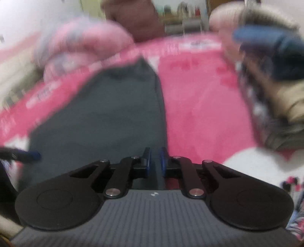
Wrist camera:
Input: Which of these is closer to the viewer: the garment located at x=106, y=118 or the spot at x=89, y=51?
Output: garment located at x=106, y=118
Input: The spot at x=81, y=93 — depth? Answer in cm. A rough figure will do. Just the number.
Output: 36
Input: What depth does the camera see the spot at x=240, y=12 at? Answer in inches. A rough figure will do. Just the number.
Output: 8
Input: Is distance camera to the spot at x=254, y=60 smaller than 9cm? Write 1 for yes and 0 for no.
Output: 0
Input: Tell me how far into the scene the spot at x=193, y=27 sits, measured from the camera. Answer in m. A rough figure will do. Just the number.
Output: 1.89
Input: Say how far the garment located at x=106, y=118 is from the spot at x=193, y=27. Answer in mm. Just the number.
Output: 2302
